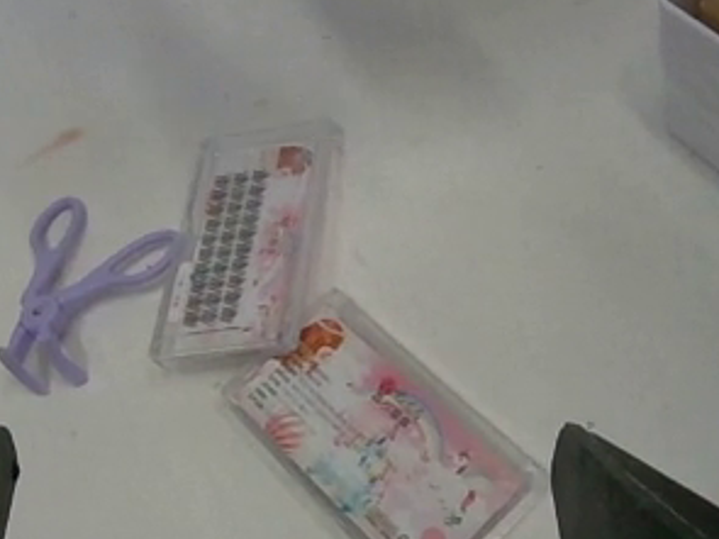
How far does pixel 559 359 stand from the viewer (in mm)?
355

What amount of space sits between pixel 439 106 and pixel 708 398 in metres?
0.173

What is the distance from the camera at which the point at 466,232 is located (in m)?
0.392

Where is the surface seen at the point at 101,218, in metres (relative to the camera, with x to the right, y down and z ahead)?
(-0.122, -0.024, 0.448)

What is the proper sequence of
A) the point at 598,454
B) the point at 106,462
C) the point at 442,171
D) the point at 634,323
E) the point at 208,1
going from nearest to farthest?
1. the point at 598,454
2. the point at 634,323
3. the point at 106,462
4. the point at 442,171
5. the point at 208,1

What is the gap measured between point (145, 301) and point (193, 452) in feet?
0.256

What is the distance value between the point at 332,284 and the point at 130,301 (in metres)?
0.094

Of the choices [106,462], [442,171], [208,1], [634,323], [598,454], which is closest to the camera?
[598,454]

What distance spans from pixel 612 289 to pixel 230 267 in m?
0.155

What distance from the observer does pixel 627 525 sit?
0.376 feet

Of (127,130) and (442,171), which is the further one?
(127,130)

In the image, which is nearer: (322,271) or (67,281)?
(322,271)

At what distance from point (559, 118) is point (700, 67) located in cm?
7.8

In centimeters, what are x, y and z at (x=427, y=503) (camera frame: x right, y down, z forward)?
(2.3, 8.1, 32.5)

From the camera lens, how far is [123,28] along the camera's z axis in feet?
1.674

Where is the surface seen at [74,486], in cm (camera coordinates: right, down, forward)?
(-11.6, 8.8, 37.9)

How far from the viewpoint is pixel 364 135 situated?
431 millimetres

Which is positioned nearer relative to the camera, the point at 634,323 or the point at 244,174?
the point at 634,323

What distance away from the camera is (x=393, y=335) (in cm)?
37.7

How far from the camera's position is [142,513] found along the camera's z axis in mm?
365

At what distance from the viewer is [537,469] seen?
0.332 metres

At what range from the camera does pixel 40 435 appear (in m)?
0.396

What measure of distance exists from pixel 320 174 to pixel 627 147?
0.417 feet
